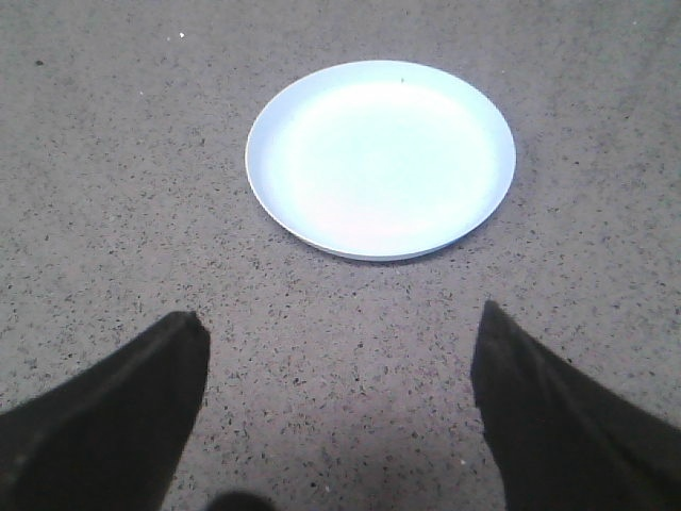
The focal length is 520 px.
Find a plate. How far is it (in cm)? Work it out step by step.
Location: (379, 159)
Endpoints: (246, 160), (514, 160)
Span in the image = 514 − 246 = 268 px
True span ≈ 18.1 cm
Distance from the camera = focal length × true span / span in the image = 520 × 18.1 / 268 = 35.1 cm
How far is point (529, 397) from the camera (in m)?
0.088
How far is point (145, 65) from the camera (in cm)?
45.6
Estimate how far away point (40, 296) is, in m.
0.325
